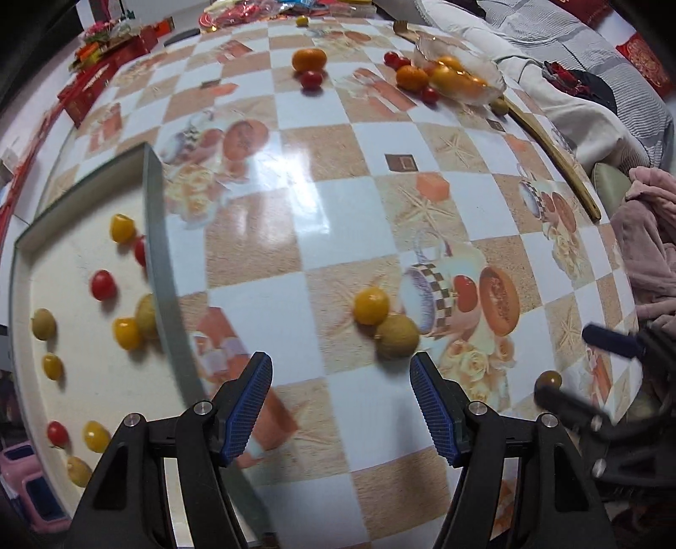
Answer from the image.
Tell me the distance from the viewpoint to the table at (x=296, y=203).
(A) 0.17 m
(B) 0.26 m
(C) 0.11 m
A
Distance of the dull green fruit from the lens?
(A) 0.13 m
(B) 0.25 m
A
